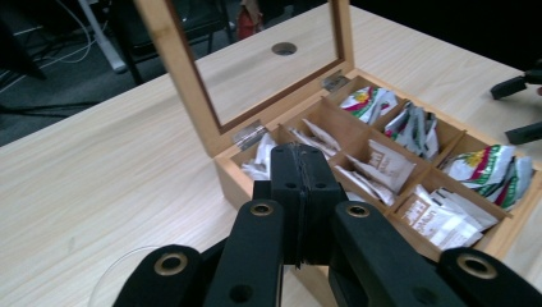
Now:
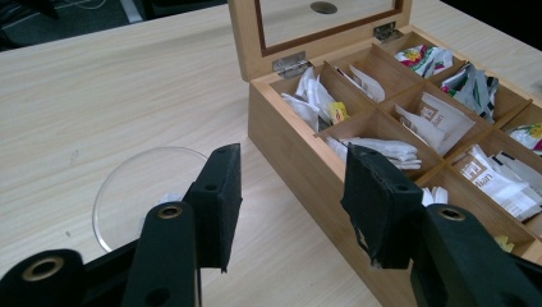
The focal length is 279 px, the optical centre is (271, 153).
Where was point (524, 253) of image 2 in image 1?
hidden
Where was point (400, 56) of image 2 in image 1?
[350, 100]
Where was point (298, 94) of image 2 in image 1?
[257, 162]
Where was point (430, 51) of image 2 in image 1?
[376, 92]
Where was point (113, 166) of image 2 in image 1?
[107, 248]
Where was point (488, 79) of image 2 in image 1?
[428, 115]
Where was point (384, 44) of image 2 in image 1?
[332, 93]
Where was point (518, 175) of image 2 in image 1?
[459, 206]
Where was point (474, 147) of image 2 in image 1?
[418, 187]
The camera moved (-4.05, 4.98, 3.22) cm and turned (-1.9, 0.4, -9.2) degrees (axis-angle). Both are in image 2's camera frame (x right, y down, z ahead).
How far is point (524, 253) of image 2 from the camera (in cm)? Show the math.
In image 1: hidden, so can't triangulate
Depth ≈ 17.1 cm
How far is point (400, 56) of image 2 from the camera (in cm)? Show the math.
In image 1: (350, 100)
Lens distortion: small
Without the rotation = (350, 100) rotated by (1.9, -0.4, 9.2) degrees = (357, 104)
Shift in y = 104 − 56 = 48 px
Pixels from centre = 104 − 153 = -49 px
Depth = (focal length × move down − pixels from centre × move ahead) ÷ shift = (279 × 4.98 − (-49) × 3.22) ÷ 48 = (1389.42 − (-157.78)) ÷ 48 = 1547.2 ÷ 48 = 32.2 cm
